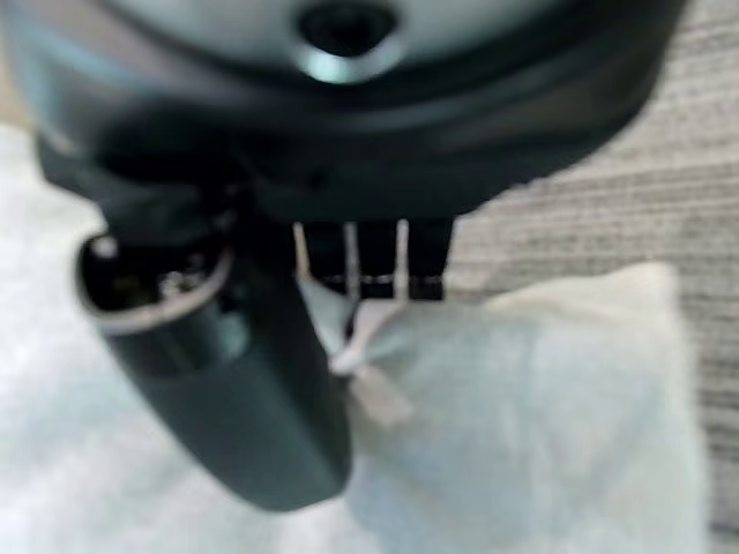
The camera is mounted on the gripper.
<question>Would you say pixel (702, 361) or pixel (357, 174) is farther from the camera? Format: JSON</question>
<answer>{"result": "pixel (702, 361)"}</answer>
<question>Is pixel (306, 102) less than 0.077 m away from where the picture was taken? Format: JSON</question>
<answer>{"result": true}</answer>
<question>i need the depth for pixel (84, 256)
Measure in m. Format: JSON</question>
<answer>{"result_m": 0.060}</answer>
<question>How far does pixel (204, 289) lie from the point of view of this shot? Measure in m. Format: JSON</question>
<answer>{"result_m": 0.060}</answer>
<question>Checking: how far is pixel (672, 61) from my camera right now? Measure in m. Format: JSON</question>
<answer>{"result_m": 0.280}</answer>
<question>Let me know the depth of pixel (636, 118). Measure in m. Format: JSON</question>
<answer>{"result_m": 0.054}</answer>
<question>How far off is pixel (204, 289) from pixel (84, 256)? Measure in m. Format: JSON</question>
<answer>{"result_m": 0.022}</answer>
